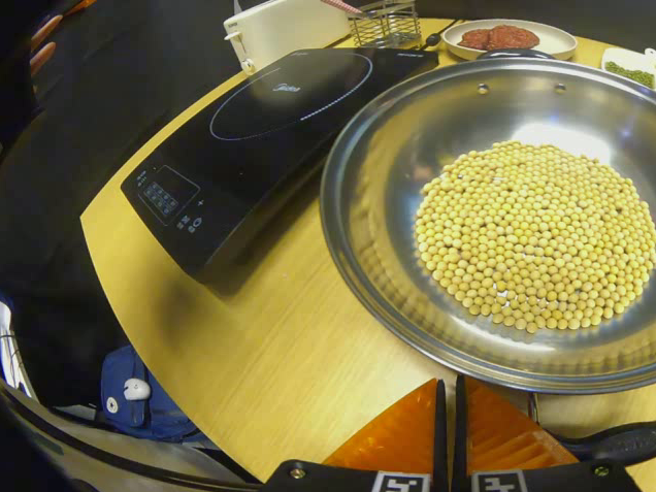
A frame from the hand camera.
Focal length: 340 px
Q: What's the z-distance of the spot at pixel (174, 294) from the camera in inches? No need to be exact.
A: about 12in
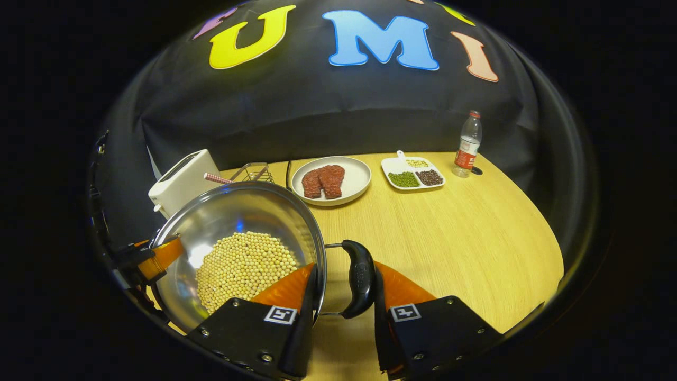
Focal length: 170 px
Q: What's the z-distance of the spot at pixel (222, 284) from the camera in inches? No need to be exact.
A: about 6in
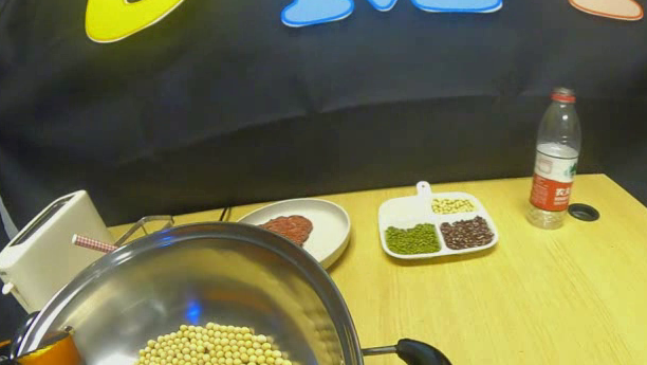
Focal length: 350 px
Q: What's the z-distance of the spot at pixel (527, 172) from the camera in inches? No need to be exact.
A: about 22in
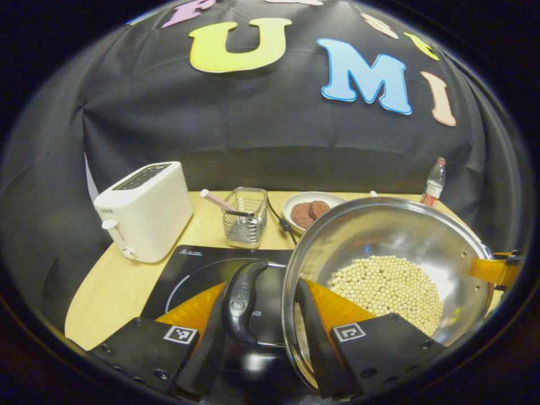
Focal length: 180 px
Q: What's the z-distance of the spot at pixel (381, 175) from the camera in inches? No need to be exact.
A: about 22in
